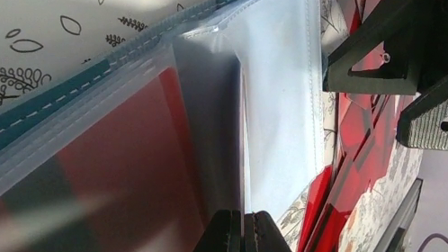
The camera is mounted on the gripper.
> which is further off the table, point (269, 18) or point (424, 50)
Point (424, 50)
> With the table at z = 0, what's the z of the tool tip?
Approximately 3.2 centimeters
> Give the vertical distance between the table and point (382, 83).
Approximately 2.8 centimeters
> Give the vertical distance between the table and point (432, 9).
Approximately 4.3 centimeters
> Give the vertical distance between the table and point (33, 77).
Approximately 0.0 centimeters
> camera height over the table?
Approximately 7.4 centimeters
